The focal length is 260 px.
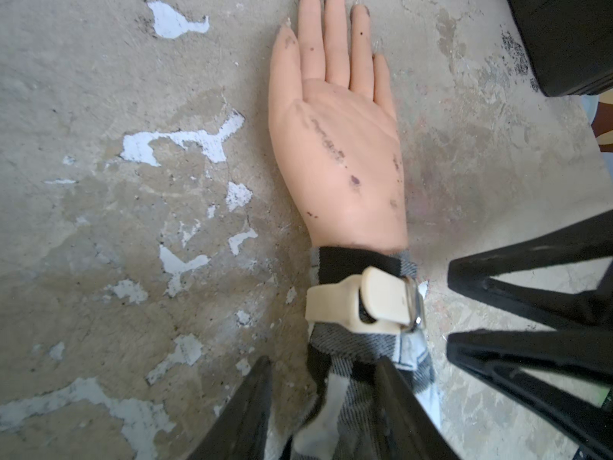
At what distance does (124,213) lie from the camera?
125 mm

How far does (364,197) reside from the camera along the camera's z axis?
118 mm

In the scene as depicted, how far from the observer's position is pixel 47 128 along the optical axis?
0.393 feet

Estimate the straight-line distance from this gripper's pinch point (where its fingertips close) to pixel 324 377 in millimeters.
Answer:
8

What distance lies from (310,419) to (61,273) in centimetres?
11.5

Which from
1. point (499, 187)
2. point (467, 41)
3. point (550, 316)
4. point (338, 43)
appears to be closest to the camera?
point (550, 316)

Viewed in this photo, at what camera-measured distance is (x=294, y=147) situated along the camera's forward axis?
0.118m

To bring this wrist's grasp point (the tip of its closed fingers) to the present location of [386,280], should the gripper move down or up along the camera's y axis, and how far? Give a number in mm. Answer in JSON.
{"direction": "up", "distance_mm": 30}

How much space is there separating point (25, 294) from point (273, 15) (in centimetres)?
19.4

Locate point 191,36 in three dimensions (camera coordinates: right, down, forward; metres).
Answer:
(-0.065, -0.104, 0.151)

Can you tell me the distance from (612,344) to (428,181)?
15.6cm

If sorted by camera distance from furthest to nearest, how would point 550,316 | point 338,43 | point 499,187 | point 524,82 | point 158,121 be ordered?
1. point 524,82
2. point 499,187
3. point 338,43
4. point 158,121
5. point 550,316

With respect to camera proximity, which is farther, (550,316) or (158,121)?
(158,121)

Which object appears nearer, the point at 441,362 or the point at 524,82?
the point at 441,362

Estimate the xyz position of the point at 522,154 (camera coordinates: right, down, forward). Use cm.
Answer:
(24.0, -7.9, 26.7)

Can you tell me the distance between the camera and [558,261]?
0.094m

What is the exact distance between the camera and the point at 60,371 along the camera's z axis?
0.108 meters

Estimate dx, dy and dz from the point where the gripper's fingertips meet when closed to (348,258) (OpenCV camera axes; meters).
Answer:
(0.011, -0.038, 0.016)

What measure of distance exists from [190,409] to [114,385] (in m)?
0.032

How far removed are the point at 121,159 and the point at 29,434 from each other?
0.345ft

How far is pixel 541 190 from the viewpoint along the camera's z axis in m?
0.272

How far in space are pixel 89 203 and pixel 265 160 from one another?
0.275 ft

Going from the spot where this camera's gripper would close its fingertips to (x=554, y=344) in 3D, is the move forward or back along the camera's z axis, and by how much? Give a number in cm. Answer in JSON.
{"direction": "back", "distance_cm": 2.4}

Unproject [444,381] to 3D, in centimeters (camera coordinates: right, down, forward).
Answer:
(9.8, 10.0, 17.6)

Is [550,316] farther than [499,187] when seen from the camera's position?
No

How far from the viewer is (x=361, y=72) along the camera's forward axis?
16.5cm

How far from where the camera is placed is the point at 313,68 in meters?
0.151
